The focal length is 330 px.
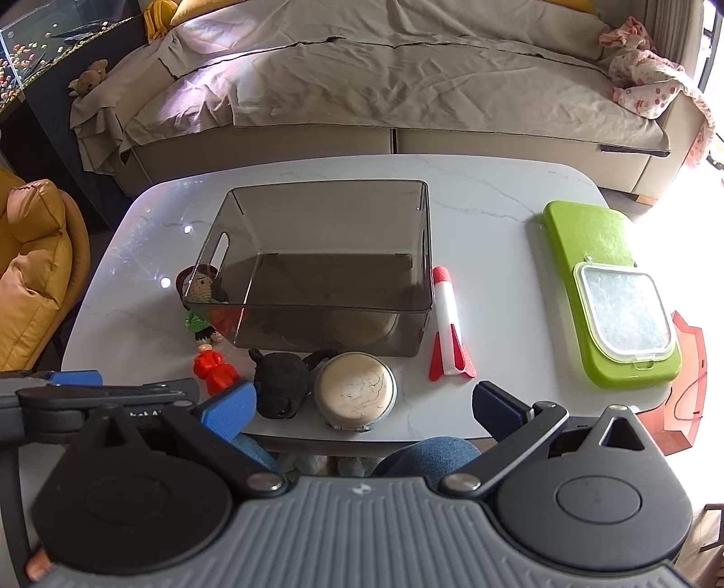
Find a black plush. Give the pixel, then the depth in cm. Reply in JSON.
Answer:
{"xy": [278, 382], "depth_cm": 39.2}

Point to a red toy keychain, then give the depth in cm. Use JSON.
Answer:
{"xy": [215, 369], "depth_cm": 41.8}

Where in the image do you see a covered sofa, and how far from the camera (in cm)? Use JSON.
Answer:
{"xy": [385, 91], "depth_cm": 89.7}

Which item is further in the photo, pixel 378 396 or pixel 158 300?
pixel 158 300

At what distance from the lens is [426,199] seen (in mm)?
410

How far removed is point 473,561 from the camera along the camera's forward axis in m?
0.037

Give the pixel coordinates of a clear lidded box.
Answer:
(622, 312)

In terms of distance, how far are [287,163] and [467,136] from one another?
0.644 meters

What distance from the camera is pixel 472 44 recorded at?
1025 millimetres

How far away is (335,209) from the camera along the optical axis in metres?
0.488

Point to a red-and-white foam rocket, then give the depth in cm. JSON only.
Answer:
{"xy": [448, 326], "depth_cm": 44.3}

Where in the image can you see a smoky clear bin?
[416,253]

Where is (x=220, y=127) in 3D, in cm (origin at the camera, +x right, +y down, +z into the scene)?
(-49.4, -61.8, 99.0)

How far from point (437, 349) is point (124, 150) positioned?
4.528 ft

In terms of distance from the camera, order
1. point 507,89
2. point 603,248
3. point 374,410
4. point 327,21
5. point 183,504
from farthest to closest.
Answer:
point 327,21 > point 507,89 > point 603,248 > point 374,410 > point 183,504

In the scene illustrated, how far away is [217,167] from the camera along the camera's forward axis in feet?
3.718

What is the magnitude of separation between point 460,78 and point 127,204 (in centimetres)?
152.8

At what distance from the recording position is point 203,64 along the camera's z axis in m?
1.177

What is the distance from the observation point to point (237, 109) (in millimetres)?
933

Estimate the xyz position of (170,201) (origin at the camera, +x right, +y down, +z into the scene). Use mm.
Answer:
(-461, -249, 694)

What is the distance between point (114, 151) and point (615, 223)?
170.2 cm

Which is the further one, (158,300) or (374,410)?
(158,300)

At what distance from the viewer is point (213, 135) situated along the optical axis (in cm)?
101.6
